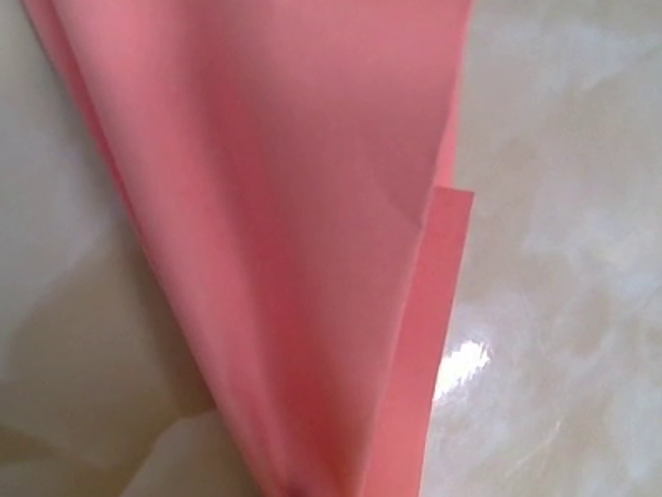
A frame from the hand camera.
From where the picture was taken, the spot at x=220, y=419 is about 9 cm away.
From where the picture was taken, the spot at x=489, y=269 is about 10 cm away.
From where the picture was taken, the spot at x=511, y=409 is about 11 cm away.
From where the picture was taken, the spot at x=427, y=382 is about 10 cm away.
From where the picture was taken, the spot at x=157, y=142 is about 8 cm away.
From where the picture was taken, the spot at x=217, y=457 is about 9 cm away.
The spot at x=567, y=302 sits 11 cm from the camera.
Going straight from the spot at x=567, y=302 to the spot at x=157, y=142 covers 7 cm.
